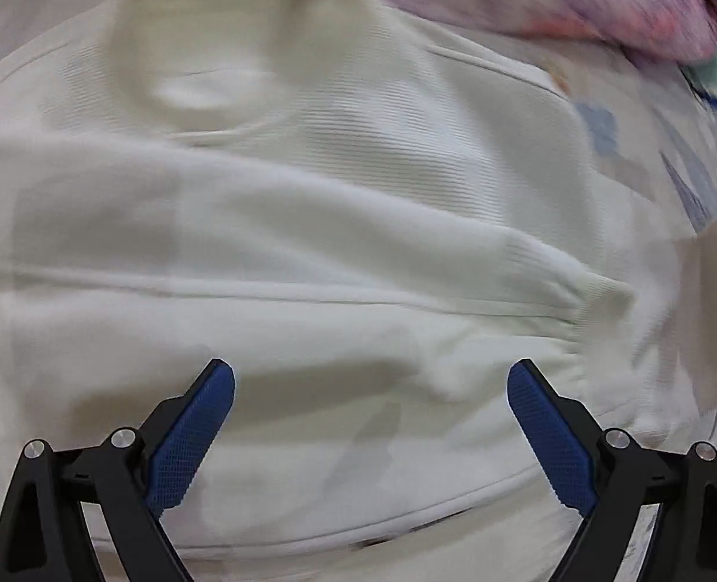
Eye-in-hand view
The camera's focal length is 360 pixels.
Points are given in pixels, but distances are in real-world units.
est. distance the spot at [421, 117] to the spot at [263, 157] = 0.09 metres.
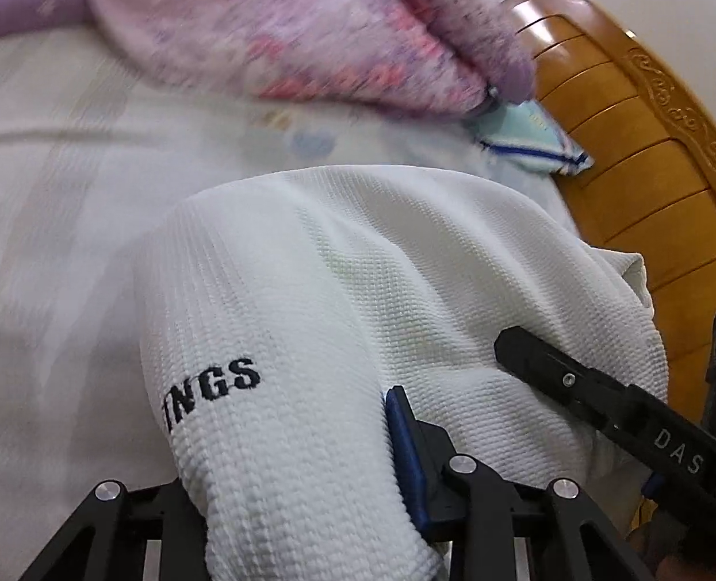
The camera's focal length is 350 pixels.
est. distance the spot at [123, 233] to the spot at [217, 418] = 0.26 metres.
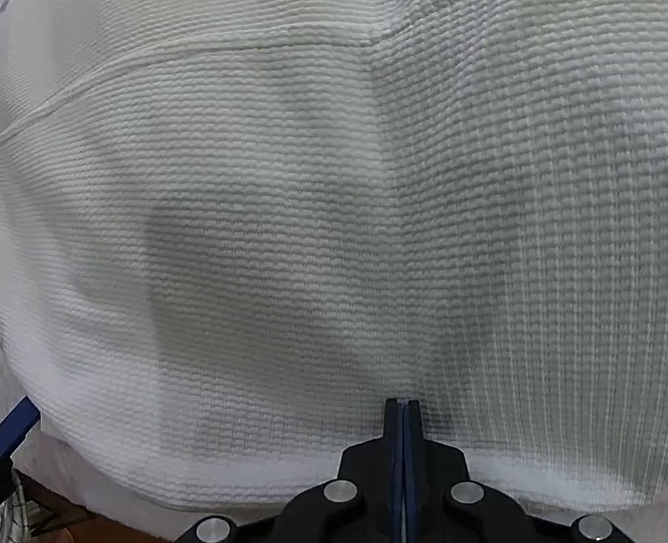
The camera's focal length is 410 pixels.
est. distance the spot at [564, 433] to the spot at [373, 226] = 0.09 metres.
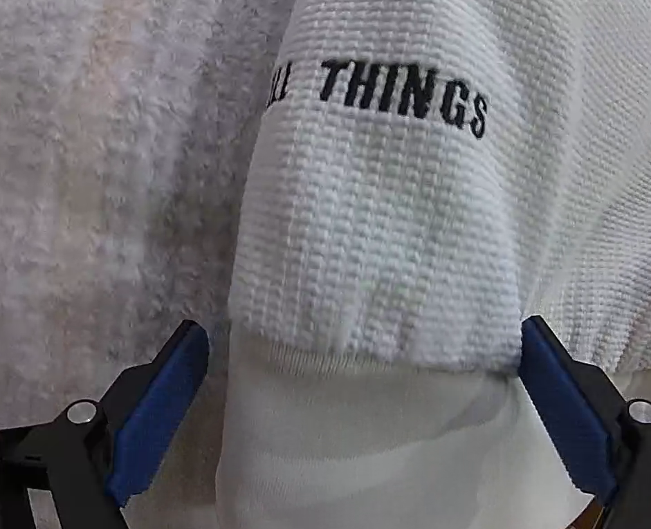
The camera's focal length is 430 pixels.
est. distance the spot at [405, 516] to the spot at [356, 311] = 0.07 metres.
